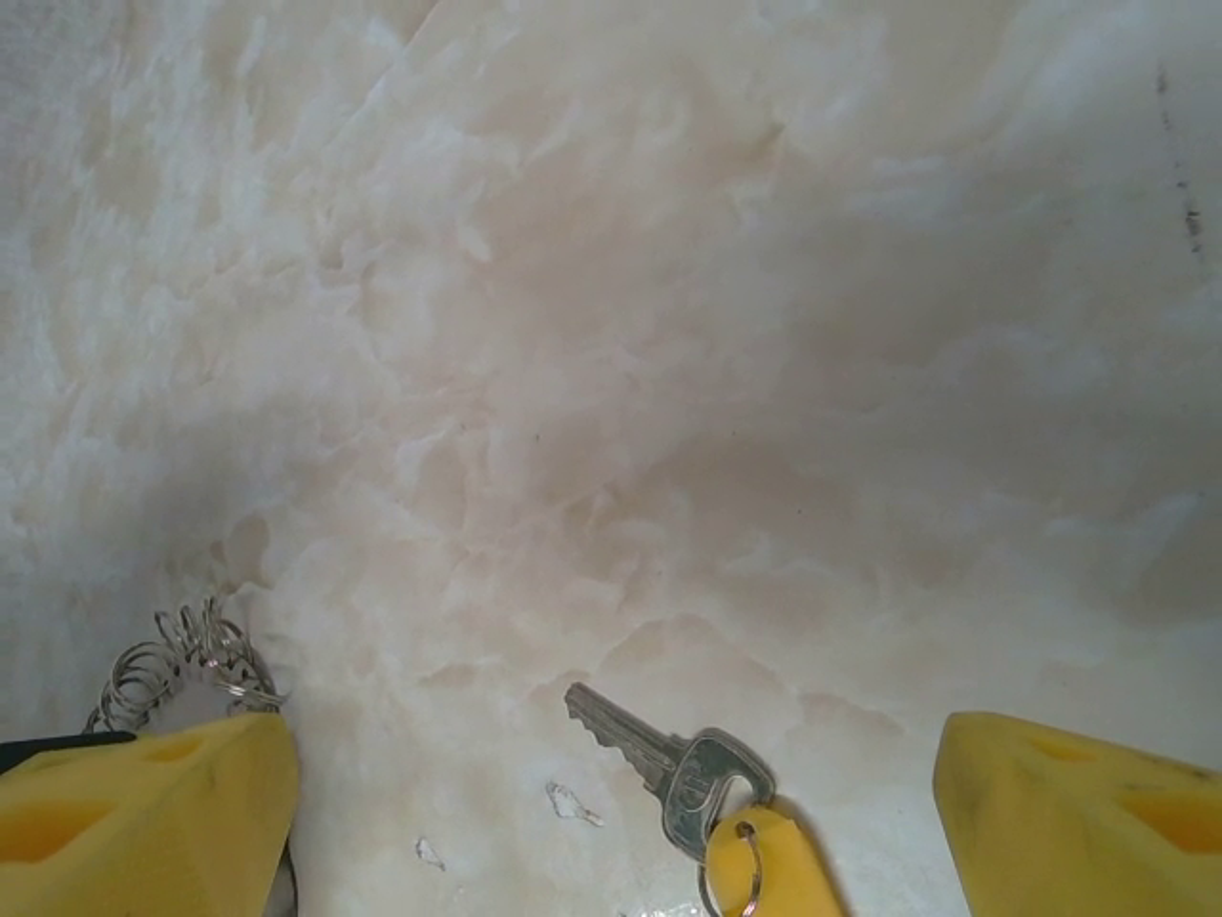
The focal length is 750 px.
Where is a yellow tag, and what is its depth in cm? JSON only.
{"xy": [795, 887], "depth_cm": 13.7}
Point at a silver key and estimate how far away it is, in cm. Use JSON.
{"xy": [684, 772], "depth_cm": 15.7}
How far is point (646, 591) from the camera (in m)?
0.168
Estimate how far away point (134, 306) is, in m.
0.343
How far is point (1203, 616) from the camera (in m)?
0.111
